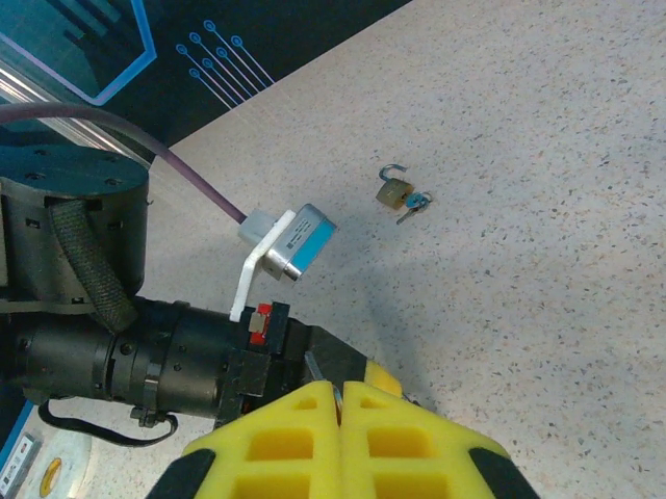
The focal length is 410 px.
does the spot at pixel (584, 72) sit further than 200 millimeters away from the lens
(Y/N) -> Y
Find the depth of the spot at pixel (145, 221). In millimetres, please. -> Roughly 186 millimeters
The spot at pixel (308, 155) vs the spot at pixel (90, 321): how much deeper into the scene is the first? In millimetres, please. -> Roughly 302 millimeters
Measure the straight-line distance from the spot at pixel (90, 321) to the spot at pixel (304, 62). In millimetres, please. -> Roughly 555 millimeters
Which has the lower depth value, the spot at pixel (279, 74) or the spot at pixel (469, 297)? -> The spot at pixel (469, 297)
